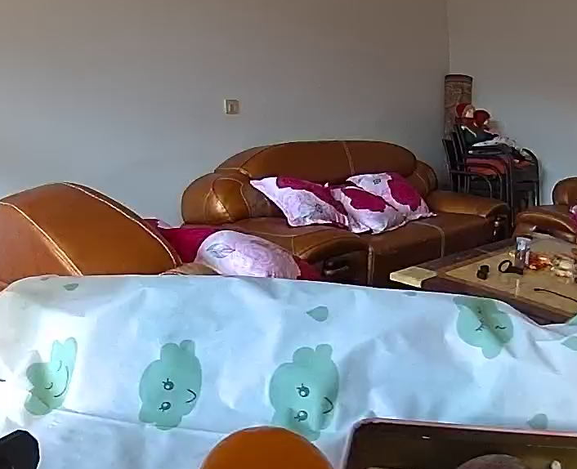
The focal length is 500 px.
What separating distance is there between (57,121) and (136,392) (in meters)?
2.304

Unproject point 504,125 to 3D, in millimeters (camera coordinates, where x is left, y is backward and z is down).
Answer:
(-1951, -4269, -1098)

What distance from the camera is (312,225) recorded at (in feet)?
7.843

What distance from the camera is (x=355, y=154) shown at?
3.366 m

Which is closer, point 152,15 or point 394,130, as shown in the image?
point 152,15

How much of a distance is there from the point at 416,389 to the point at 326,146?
9.979ft

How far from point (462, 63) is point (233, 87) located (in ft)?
8.608

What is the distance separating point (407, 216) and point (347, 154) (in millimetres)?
615

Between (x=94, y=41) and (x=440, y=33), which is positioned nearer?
(x=94, y=41)

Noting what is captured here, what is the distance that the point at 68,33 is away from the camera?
2.243m

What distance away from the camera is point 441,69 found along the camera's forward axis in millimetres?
4494

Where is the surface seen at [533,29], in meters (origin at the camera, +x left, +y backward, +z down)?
(-2.167, -3.926, -1.996)

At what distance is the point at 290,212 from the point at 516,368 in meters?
2.204

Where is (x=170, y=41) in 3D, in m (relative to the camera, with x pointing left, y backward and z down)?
(0.630, -2.649, -1.125)

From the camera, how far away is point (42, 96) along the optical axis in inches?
86.47

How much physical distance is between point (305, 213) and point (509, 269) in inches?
40.65

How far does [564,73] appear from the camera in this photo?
12.453ft

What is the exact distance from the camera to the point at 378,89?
12.718 ft

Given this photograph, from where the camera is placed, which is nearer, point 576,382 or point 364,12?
point 576,382

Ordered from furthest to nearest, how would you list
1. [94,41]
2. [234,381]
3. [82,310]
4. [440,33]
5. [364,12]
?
[440,33]
[364,12]
[94,41]
[82,310]
[234,381]

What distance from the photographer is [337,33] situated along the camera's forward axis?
11.561ft

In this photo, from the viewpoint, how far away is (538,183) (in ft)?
13.347

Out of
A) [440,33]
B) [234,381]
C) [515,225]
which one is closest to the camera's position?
[234,381]
